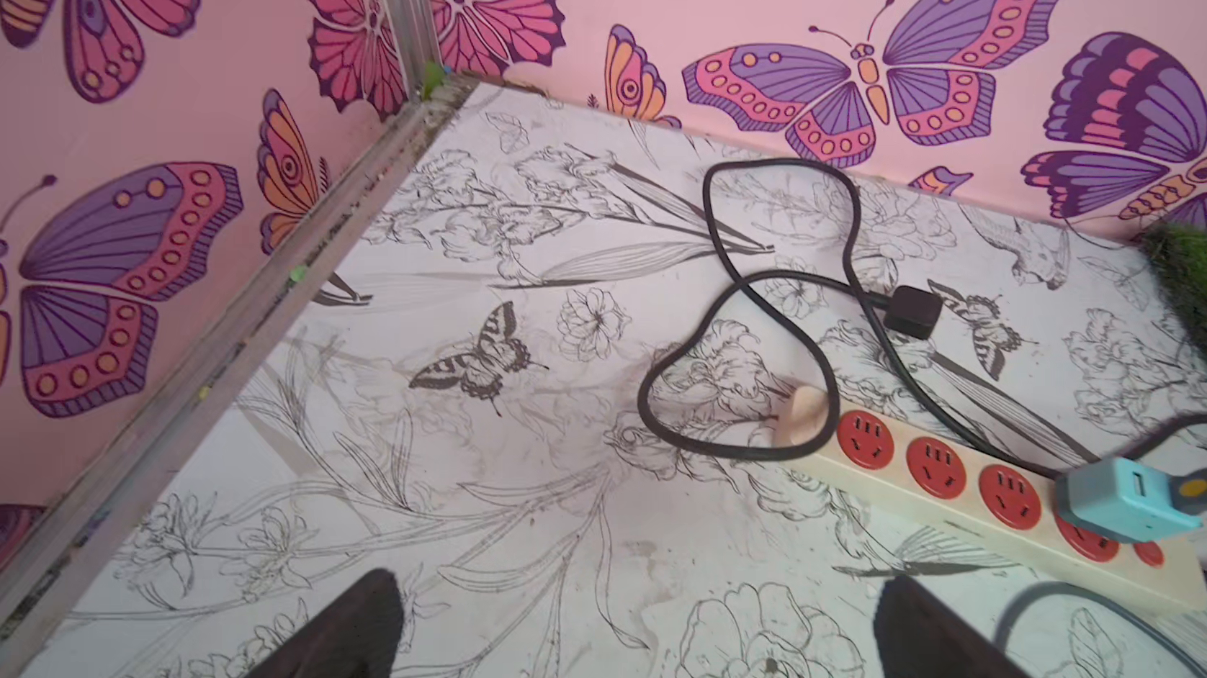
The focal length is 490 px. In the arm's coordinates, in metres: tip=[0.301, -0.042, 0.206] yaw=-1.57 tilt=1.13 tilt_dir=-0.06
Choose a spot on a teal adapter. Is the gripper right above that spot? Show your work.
Teal adapter: pixel (1125, 500)
Spot straight below the gripper: (594, 675)
Error right in the picture ~ 0.271 m
Error up in the picture ~ 0.069 m
Picture right, in the arm's axes = (cos(yaw), sin(yaw)) = (cos(-1.57), sin(-1.57)) = (0.001, -1.000)
Picture up, in the arm's axes = (-sin(yaw), cos(yaw)) = (1.000, 0.001)
Move = error right * picture right + error up * picture up = 0.271 * (0.001, -1.000) + 0.069 * (1.000, 0.001) = (0.069, -0.271) m
Target = tip + move = (0.301, -0.042) + (0.069, -0.271) = (0.370, -0.313) m
Length of the move = sqrt(0.069**2 + (-0.271)**2) = 0.280 m
Lined up (within 0.02 m)? 0.280 >= 0.02, so no
